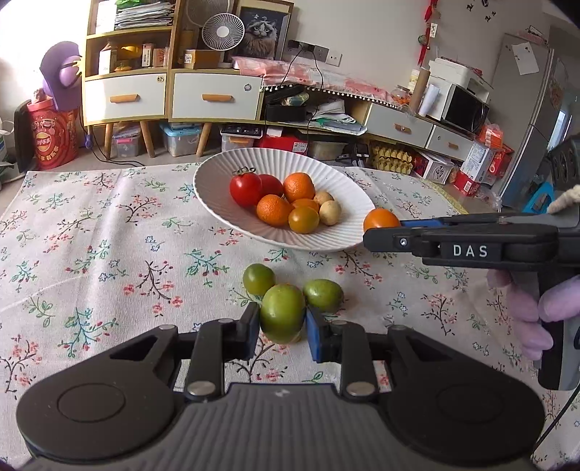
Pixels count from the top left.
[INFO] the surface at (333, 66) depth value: 1207 mm
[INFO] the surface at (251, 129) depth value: 1119 mm
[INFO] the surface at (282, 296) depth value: 144 mm
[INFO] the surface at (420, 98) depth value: 1186 mm
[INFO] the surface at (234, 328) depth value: 107 mm
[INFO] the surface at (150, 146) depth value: 1038 mm
